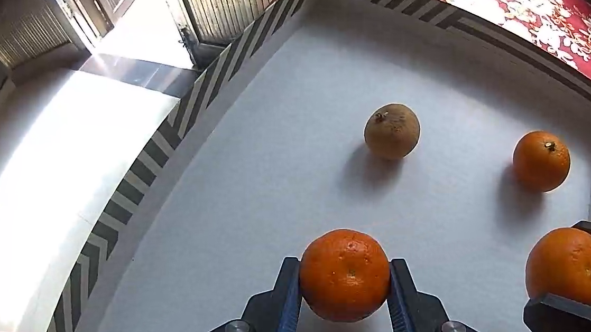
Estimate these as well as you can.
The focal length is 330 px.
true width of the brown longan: 1.1 in
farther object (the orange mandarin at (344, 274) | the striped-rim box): The striped-rim box
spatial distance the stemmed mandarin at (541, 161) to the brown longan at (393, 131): 3.0 in
